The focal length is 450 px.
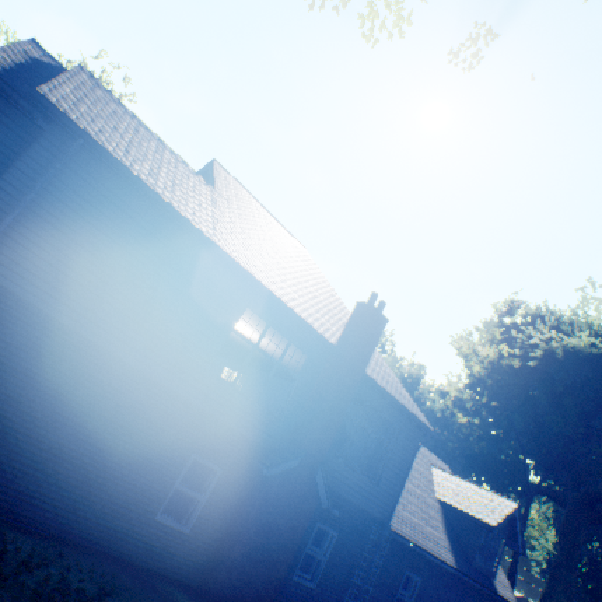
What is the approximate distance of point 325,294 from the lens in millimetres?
17035

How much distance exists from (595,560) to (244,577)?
55949 millimetres

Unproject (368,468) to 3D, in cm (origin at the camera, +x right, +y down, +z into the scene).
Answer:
(242, 600, 1754)

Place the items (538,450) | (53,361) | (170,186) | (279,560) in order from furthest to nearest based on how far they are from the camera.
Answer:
(538,450), (279,560), (170,186), (53,361)

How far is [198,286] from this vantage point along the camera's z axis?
11.0 meters

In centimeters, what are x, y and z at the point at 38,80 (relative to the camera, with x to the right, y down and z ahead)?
(-589, -494, 917)

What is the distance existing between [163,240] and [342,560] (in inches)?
446

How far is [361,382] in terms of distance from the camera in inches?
590

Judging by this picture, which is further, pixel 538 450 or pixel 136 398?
pixel 538 450

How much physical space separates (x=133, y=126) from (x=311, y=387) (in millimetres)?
8940

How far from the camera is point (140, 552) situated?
10785 millimetres

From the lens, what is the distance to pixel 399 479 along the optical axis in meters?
16.5

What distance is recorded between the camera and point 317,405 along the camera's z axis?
43.3 feet

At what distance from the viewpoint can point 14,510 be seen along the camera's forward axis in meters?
9.04

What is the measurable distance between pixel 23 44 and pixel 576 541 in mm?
54922

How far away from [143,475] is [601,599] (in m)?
63.5

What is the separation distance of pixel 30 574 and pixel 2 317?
4.40 metres

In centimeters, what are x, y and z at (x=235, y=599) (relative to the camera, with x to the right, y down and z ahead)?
(-164, 717, 1183)

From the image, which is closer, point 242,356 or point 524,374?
point 242,356

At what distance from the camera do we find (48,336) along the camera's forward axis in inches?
356

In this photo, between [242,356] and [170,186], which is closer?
[170,186]

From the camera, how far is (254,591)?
12.2 m

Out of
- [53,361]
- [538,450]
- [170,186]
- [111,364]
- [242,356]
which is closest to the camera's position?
[53,361]
